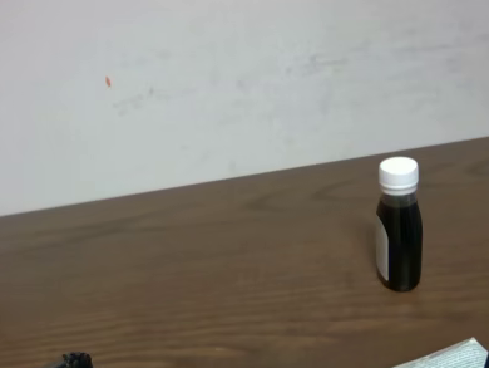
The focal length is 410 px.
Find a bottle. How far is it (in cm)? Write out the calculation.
Pixel: (399, 230)
Endpoints: (376, 224), (420, 224)
Apparent size = 420 − 376 = 44 px
Real size ≈ 3.5 cm
Distance from the camera = focal length × real size ÷ apparent size = 410 × 3.5 ÷ 44 = 32.6 cm
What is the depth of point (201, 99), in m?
0.557
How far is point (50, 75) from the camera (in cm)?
53.2
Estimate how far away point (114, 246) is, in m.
0.500
